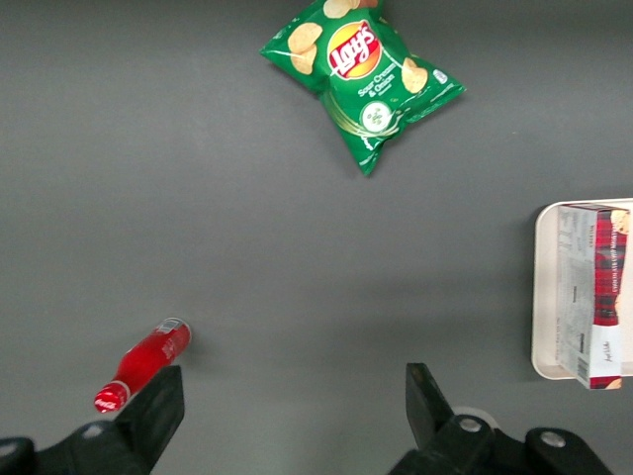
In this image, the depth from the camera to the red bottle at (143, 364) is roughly 45 cm.
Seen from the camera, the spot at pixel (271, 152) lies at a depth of 53 cm.
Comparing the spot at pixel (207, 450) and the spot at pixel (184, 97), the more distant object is the spot at pixel (207, 450).
